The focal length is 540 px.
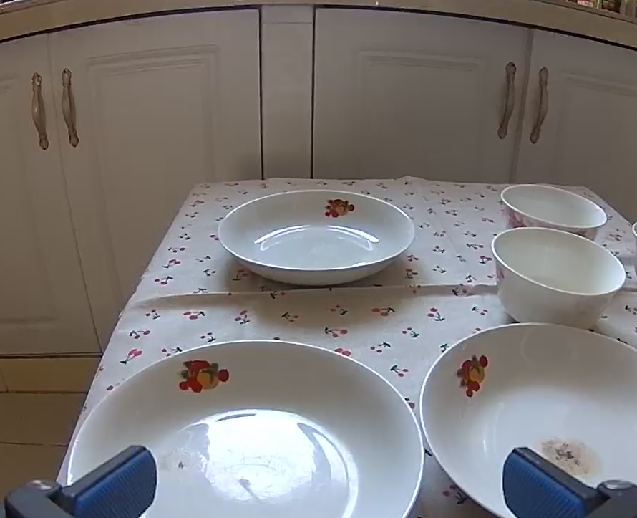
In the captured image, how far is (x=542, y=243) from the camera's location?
0.436 meters

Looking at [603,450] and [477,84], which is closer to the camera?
[603,450]

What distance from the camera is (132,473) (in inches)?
4.65

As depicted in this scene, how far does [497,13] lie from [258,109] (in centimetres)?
43.7

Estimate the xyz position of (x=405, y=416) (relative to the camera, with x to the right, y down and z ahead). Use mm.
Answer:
(46, 82, 268)

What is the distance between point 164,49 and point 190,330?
0.617 m

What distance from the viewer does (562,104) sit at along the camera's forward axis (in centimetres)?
90.3

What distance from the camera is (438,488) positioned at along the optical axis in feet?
0.853

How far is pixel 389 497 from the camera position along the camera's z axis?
23.5cm

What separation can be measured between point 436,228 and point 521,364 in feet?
0.832

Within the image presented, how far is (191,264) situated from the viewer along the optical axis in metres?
0.498

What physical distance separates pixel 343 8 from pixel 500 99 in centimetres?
32.2

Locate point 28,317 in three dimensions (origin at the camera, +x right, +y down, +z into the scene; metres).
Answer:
(-0.633, 0.111, 1.037)

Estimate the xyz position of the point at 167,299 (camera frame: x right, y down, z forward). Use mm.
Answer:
(-127, 32, 436)

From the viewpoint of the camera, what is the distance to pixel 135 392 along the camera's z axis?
0.295 meters

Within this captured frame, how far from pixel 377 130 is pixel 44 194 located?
2.071ft

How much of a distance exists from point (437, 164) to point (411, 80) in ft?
0.540

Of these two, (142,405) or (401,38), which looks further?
(401,38)

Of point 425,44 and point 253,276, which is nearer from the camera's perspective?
point 253,276

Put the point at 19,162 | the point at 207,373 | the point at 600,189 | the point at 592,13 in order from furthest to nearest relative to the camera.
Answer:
the point at 600,189 > the point at 19,162 > the point at 592,13 > the point at 207,373

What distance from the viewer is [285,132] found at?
0.912m

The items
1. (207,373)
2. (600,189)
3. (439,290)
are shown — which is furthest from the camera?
(600,189)

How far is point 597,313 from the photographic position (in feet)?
1.185
